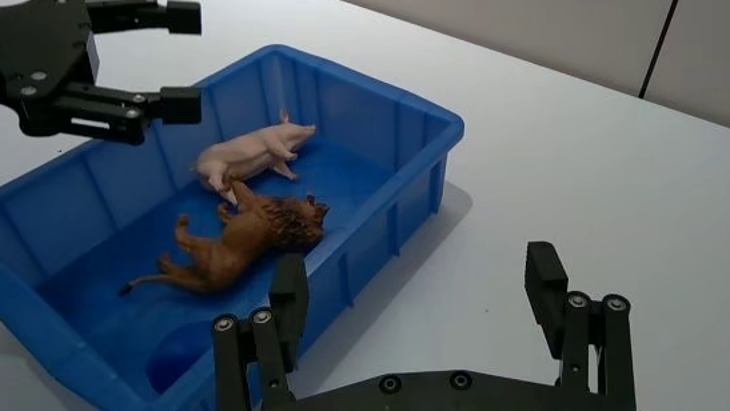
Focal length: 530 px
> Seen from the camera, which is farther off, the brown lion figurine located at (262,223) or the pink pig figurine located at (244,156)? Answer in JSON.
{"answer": "pink pig figurine"}
